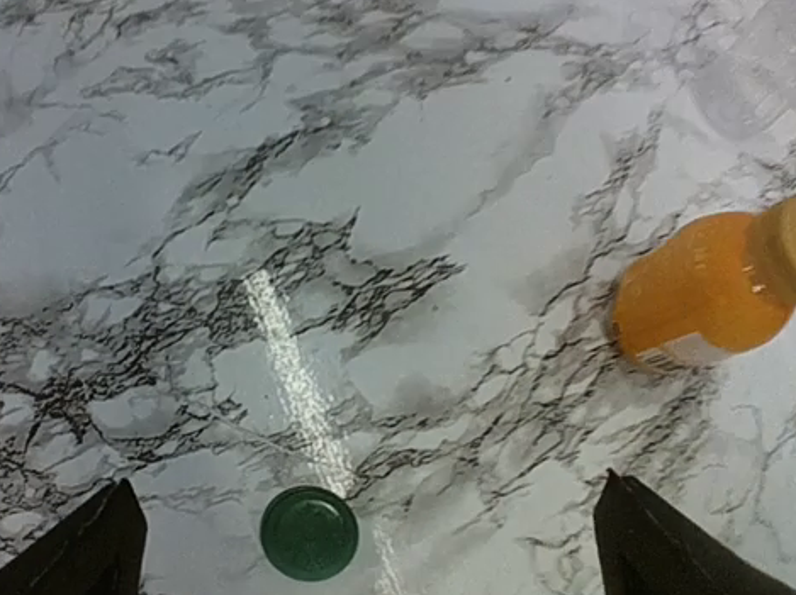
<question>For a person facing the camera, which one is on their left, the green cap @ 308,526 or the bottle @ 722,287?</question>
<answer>the bottle</answer>
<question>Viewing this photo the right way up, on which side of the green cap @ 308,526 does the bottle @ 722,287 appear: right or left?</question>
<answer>right</answer>
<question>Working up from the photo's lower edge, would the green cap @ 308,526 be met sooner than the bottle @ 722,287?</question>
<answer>yes</answer>
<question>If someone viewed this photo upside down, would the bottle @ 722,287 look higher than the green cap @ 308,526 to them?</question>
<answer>no</answer>
